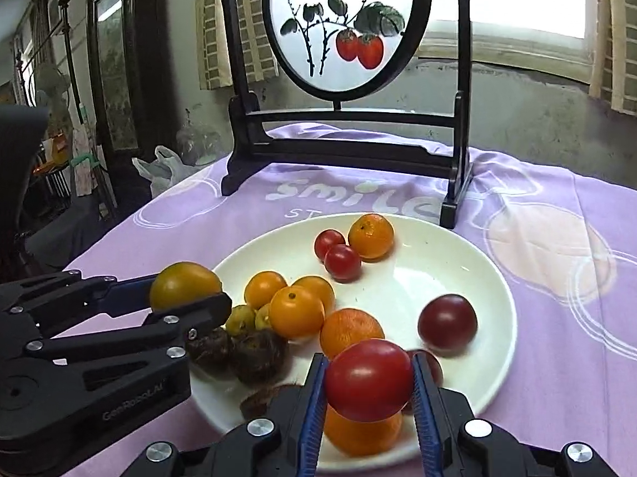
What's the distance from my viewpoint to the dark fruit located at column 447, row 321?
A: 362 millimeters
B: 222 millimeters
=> B: 222 millimeters
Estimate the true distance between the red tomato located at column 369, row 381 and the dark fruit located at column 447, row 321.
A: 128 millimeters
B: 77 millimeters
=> A: 128 millimeters
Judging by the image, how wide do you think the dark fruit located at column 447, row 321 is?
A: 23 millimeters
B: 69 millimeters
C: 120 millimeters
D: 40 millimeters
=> D: 40 millimeters
